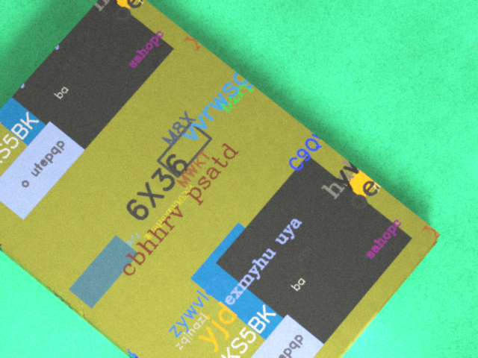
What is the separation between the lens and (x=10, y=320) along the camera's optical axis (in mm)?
1156

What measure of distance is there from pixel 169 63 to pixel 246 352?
16.5cm

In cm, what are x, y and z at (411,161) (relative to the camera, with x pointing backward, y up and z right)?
(-117.8, 1.0, 9.5)

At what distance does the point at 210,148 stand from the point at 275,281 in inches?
3.20

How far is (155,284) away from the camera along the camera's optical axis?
114.3 centimetres

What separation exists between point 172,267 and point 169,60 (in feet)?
0.380

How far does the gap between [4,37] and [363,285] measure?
0.803 ft

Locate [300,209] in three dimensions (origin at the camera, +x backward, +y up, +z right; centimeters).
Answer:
(-115.3, -1.6, 3.3)

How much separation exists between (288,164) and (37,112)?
0.139 m

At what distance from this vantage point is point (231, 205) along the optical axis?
1154 millimetres

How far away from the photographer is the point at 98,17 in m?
1.181

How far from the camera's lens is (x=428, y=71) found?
1.191 metres

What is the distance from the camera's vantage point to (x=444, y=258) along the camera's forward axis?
1164mm

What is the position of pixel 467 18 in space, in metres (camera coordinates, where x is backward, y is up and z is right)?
(-1.199, 0.090, 0.127)

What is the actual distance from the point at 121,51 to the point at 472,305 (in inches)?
9.29

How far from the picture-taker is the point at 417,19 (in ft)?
3.933

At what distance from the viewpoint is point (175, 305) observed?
3.740 feet

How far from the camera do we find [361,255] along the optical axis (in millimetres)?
1147
